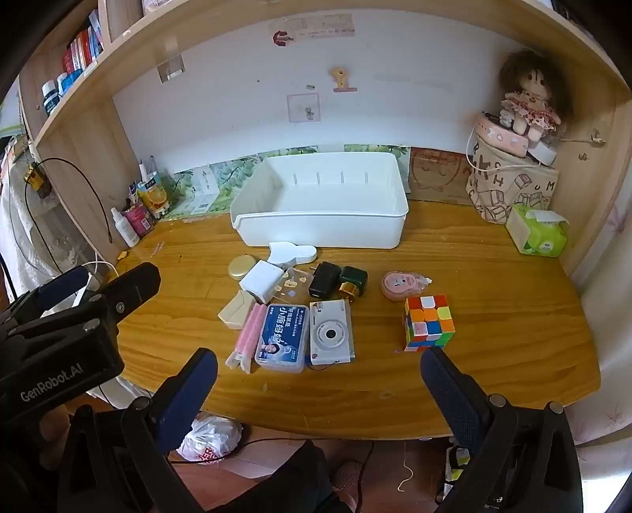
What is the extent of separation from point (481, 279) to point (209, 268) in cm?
50.7

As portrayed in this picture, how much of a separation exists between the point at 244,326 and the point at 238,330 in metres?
0.028

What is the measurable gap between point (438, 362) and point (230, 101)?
24.46 inches

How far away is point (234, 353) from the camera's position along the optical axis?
30.6 cm

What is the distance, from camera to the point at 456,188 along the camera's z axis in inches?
20.58

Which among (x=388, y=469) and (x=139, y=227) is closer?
(x=139, y=227)

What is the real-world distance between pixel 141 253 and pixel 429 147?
2.565 ft

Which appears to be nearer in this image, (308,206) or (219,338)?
(219,338)

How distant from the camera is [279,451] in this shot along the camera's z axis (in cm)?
80.4

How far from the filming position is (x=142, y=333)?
1.199 feet

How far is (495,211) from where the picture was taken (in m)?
0.414

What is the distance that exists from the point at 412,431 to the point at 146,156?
0.904 meters

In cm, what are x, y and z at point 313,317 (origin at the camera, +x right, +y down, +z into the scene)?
(-0.9, 5.2, 33.1)

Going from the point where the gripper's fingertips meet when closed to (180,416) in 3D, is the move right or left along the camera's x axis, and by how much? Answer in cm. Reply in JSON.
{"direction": "left", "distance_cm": 5.2}

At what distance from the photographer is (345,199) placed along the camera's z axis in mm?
532

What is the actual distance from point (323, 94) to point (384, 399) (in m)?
0.567

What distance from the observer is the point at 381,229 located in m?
0.380

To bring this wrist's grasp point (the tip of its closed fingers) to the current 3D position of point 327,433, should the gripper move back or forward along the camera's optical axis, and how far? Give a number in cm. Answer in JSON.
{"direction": "forward", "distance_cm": 11.9}

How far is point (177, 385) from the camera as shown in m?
0.073

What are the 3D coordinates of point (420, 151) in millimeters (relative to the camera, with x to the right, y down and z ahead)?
(238, -300, 484)

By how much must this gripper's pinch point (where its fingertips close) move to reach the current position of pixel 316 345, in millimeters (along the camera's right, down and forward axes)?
(-6, 48, 174)

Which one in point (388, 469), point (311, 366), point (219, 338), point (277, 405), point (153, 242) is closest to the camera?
point (277, 405)

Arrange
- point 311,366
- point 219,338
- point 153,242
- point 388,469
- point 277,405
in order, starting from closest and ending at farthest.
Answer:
point 277,405, point 311,366, point 219,338, point 153,242, point 388,469

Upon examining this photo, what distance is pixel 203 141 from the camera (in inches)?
20.33

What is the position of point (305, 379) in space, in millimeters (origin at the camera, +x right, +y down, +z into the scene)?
(-18, 129, 296)

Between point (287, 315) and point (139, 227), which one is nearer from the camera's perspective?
point (287, 315)

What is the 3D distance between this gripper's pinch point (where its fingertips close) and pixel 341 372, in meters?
0.189
